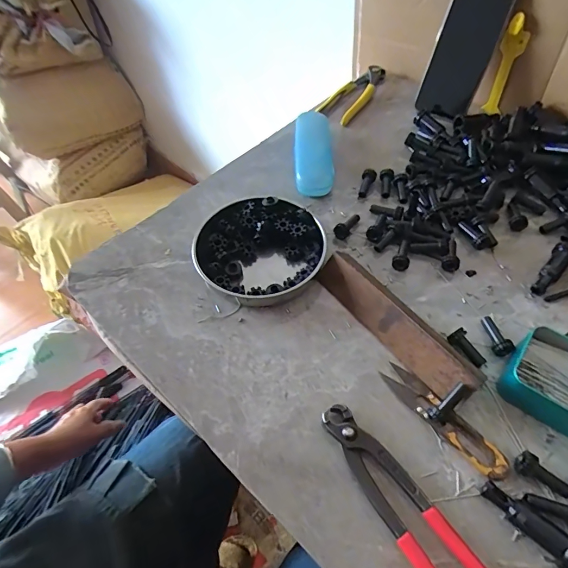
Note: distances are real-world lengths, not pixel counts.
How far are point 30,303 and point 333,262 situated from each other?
1721mm

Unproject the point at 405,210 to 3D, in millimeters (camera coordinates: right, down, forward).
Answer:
(148, -89, 473)

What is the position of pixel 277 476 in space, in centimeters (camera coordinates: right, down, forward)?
(-0.5, 15.4, 31.3)

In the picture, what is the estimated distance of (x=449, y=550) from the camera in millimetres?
280

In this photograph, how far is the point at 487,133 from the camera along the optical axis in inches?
21.63

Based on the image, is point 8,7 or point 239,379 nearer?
point 239,379

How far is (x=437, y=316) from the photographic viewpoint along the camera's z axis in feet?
1.294

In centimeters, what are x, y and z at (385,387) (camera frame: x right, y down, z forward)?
(9.2, 9.4, 35.1)

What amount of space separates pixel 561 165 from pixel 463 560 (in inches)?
17.85

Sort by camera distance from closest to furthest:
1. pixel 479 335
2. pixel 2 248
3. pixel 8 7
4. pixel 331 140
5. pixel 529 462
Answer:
pixel 529 462
pixel 479 335
pixel 331 140
pixel 8 7
pixel 2 248

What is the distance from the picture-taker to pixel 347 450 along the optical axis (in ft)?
1.036

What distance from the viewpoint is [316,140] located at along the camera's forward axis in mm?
537

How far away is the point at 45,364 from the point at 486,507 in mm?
1384

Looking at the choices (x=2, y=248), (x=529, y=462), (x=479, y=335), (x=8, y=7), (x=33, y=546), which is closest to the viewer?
(x=529, y=462)

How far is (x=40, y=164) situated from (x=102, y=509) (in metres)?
1.562

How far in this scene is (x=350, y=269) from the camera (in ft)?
1.314

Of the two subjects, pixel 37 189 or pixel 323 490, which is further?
pixel 37 189

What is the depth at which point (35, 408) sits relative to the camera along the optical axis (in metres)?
1.244

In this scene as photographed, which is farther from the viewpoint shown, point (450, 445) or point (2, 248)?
point (2, 248)

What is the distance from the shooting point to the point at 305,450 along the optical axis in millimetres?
323

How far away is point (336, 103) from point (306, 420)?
515 mm

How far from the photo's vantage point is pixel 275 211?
1.500ft

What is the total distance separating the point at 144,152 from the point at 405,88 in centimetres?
138.7
